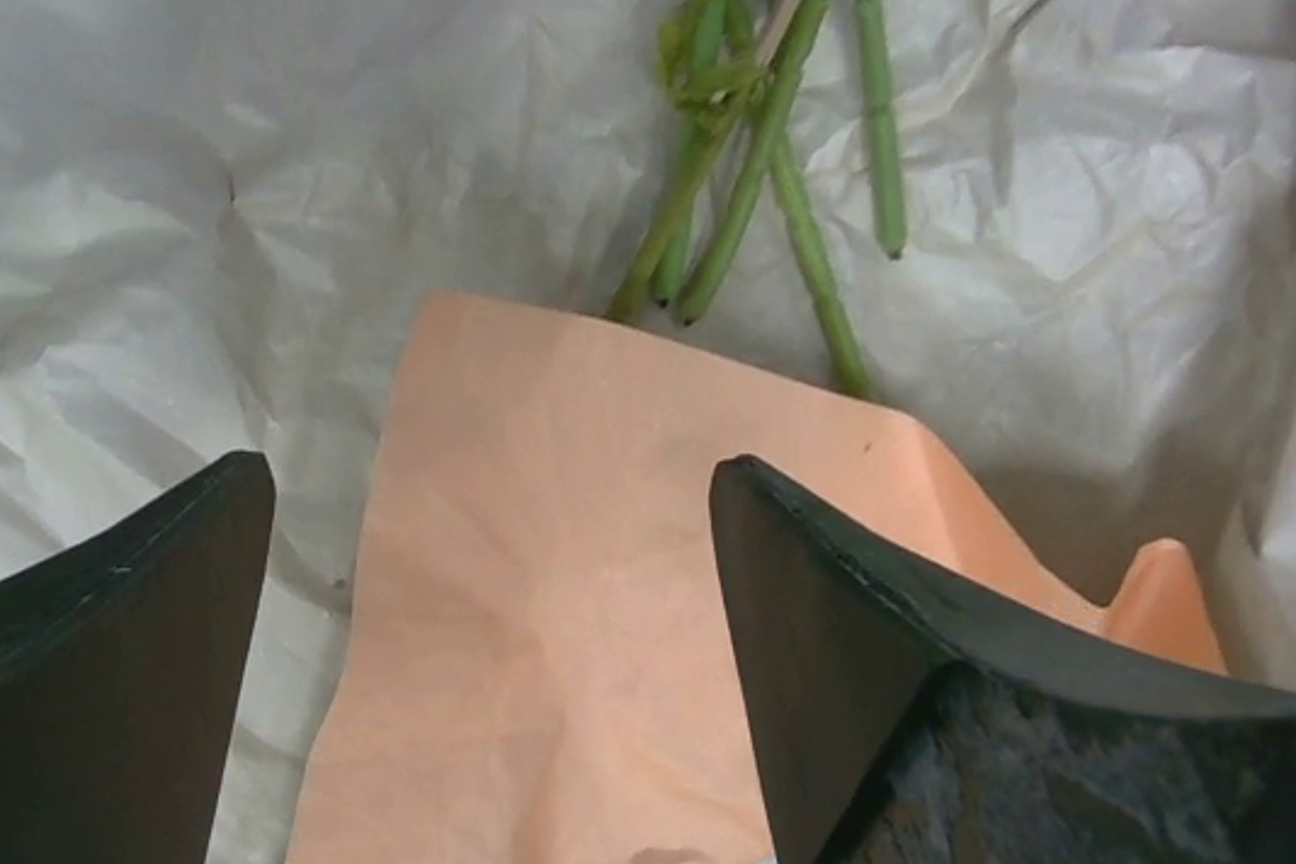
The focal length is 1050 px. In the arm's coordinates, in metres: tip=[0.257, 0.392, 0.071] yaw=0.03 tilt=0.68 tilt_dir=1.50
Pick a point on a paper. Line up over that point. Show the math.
Paper: at (532, 772)
Spot straight below the gripper: (471, 388)
Error right in the image ≈ 0.013 m
Error up in the image ≈ -0.090 m
Image right, in the arm's axes = (cos(yaw), sin(yaw)) = (cos(0.03), sin(0.03)) = (1.000, 0.030)
Image up, in the arm's axes = (-sin(yaw), cos(yaw)) = (-0.030, 1.000)
Move = error right × image right + error up × image up = 0.013 × (1.000, 0.030) + (-0.090) × (-0.030, 1.000) = (0.016, -0.090) m
Goal = tip + move = (0.257, 0.392) + (0.016, -0.090) = (0.273, 0.302) m
Distance to move = √(0.016² + (-0.090)²) = 0.091 m
Lined up before the move (within 0.02 m)? 0.091 ≥ 0.02, so no
